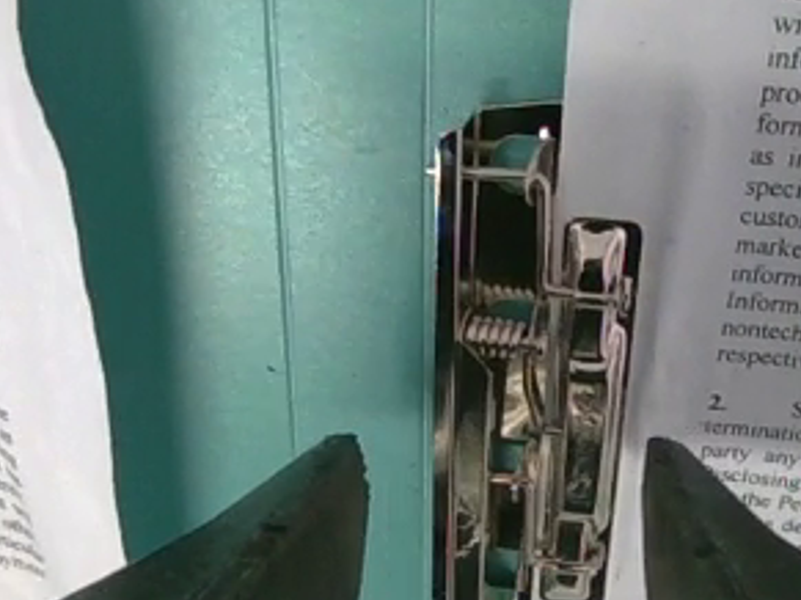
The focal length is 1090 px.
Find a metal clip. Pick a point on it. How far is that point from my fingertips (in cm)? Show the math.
Where the fingertips would meet: at (500, 467), depth ≈ 14.9 cm
Metal clip: at (532, 290), depth ≈ 14.3 cm
Forward = object depth - fingertip depth = 14.3 - 14.9 = -0.6 cm
Right of the fingertips ≈ 0.4 cm
Down from the fingertips ≈ -2.4 cm
Distance = sqrt(forward^2 + right^2 + down^2) = sqrt((-0.6)^2 + 0.4^2 + (-2.4)^2) = 2.5 cm
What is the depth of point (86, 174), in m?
0.146
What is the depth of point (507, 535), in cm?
16.3
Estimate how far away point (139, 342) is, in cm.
15.8
